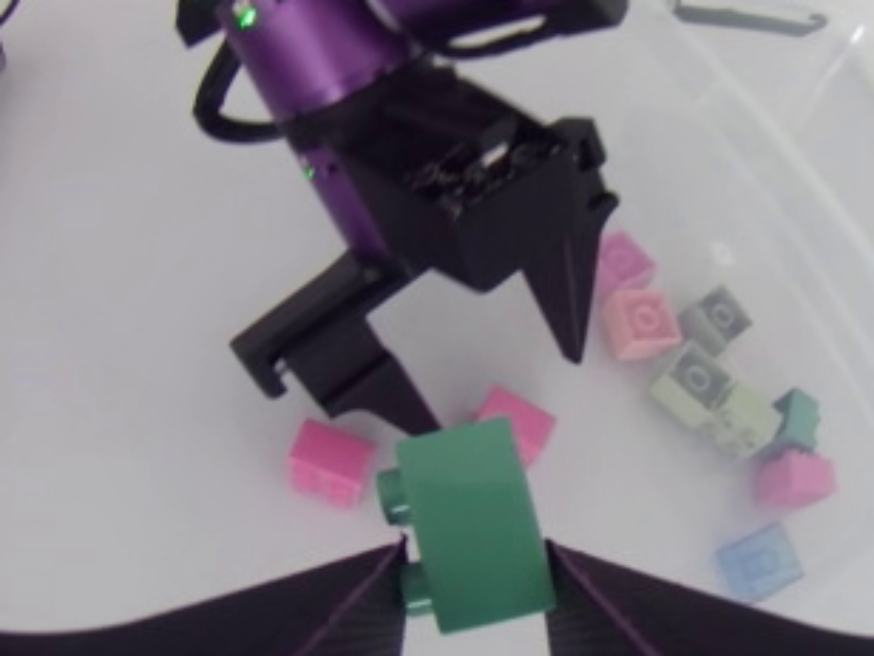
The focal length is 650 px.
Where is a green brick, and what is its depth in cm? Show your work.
Position in the image: (475, 515)
Opposite edges: (438, 432), (488, 624)
Span in pixels = √((488 − 438)² + (624 − 432)²) = 198 px
Physical span ≈ 3.1 cm
Distance from the camera = focal length × physical span ÷ span in pixels = 650 × 3.1 ÷ 198 = 10.2 cm
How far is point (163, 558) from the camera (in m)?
0.242
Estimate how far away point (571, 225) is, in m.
0.177
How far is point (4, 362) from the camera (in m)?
0.256
